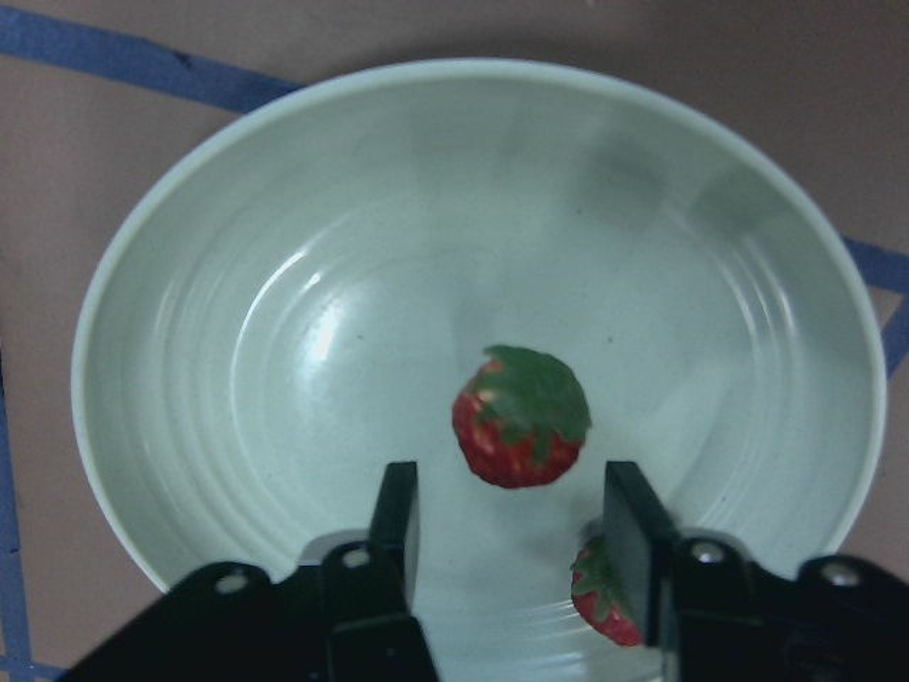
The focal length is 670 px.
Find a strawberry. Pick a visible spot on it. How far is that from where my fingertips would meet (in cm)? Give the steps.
Where the fingertips would meet: at (514, 499), depth ≈ 15.9 cm
Strawberry: at (521, 412), depth ≈ 16.6 cm
Ahead = object depth − fingertip depth = 16.6 − 15.9 = 0.7 cm
Right of the fingertips ≈ 0.2 cm
Down from the fingertips ≈ -2.0 cm
Straight-line distance = √(ahead² + right² + down²) = √(0.7² + 0.2² + (-2.0)²) = 2.1 cm
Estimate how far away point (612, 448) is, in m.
0.185
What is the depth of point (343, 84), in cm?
12.1
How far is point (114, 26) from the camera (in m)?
0.143
